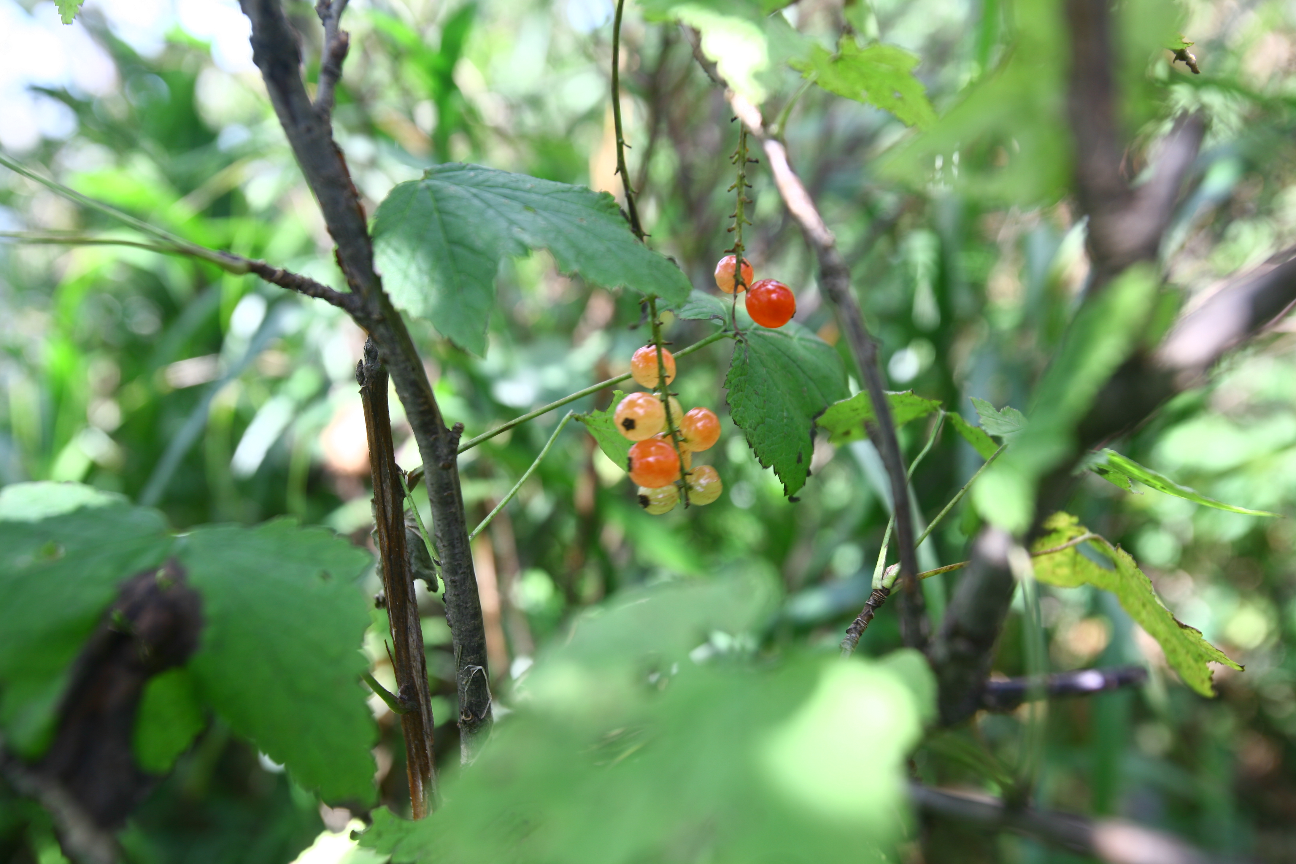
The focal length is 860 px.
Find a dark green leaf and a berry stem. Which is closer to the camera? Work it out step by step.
Dark green leaf: at (495, 225), depth ≈ 15.9 cm
Berry stem: at (666, 398), depth ≈ 18.0 cm
Compare the depths: 15.9 < 18.0
Closer: dark green leaf
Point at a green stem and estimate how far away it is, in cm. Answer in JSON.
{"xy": [582, 393], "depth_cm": 17.2}
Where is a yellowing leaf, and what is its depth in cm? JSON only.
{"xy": [1128, 593], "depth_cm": 16.0}
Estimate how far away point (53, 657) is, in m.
0.134
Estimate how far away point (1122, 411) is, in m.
0.112
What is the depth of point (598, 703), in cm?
11.9
